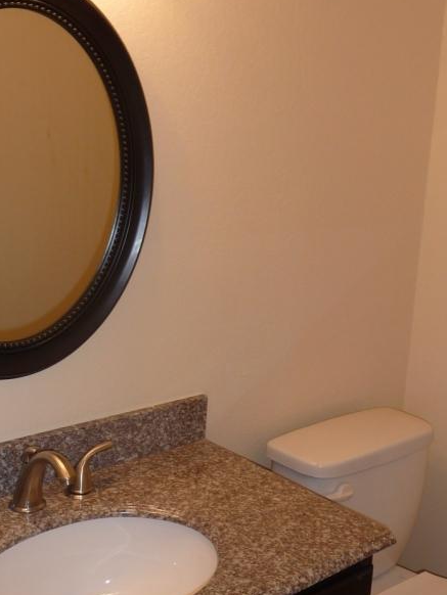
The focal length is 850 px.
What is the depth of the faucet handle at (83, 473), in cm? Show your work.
Edges: (101, 442), (74, 499)
Physical span ≈ 12.2 cm
Span in pixels = sqrt((101 - 74)^2 + (499 - 442)^2) = 63 px
Distance = focal length * physical span / span in pixels = 850 * 12.2 / 63 = 164.6 cm
